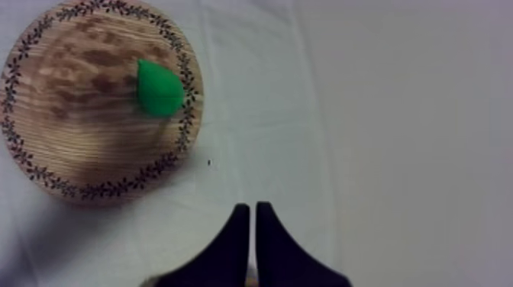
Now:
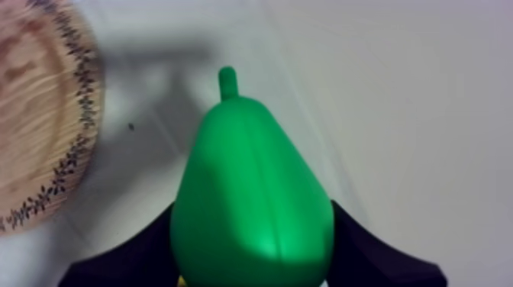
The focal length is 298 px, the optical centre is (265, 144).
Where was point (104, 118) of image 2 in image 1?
[193, 148]
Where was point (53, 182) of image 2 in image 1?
[136, 178]
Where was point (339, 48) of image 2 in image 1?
[367, 157]
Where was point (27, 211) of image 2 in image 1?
[103, 191]
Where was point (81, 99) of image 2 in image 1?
[181, 127]
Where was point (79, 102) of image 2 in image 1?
[179, 128]
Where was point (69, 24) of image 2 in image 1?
[191, 66]
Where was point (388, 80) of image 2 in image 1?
[394, 188]
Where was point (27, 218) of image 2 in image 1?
[100, 196]
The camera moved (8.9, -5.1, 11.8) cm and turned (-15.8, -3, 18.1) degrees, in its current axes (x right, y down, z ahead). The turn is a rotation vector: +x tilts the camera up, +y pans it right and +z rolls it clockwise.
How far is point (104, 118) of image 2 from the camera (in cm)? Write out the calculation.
Match in image 1: (193, 148)
Lens distortion: too large to triangulate
Depth ≈ 30.5 cm
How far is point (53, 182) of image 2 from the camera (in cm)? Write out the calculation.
Match in image 1: (136, 178)
Lens distortion: too large to triangulate
Depth ≈ 26.9 cm
